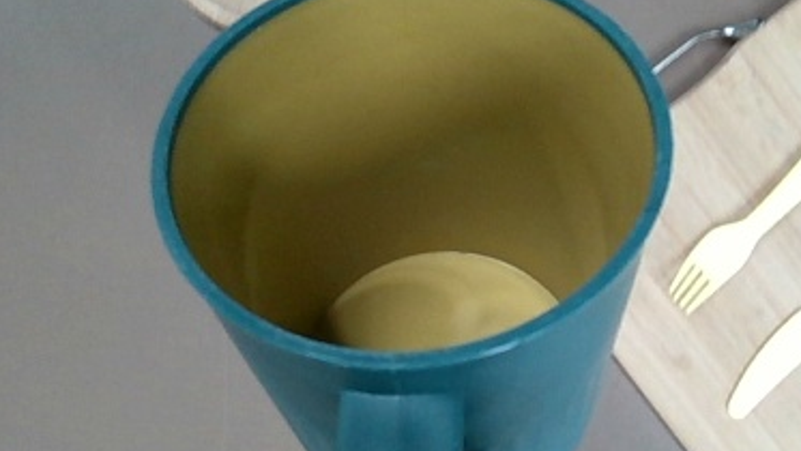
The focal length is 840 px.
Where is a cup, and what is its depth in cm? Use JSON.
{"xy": [413, 155], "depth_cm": 18.1}
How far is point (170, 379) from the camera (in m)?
0.468
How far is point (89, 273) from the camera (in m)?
0.462
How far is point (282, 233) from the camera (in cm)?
17.4
